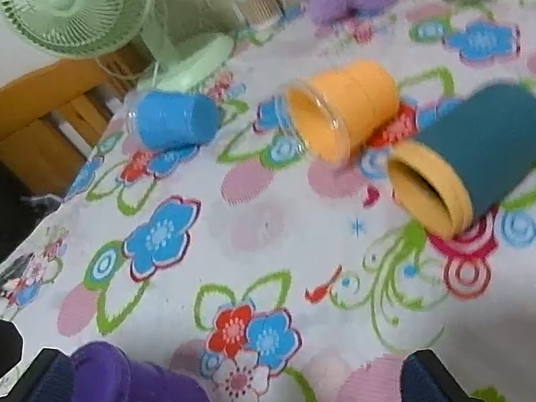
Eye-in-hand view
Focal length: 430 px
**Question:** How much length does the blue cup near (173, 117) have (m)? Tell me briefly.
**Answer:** The true length of the blue cup near (173, 117), not its pixel size, is 0.098 metres.

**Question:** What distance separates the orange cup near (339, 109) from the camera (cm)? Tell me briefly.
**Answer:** From where the picture was taken, the orange cup near (339, 109) is about 28.3 centimetres away.

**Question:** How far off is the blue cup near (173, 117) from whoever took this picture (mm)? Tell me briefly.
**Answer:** In this image, the depth of the blue cup near (173, 117) is roughly 424 millimetres.

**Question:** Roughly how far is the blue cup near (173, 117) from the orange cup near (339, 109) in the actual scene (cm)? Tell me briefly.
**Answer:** The blue cup near (173, 117) and the orange cup near (339, 109) are 19.9 centimetres apart.

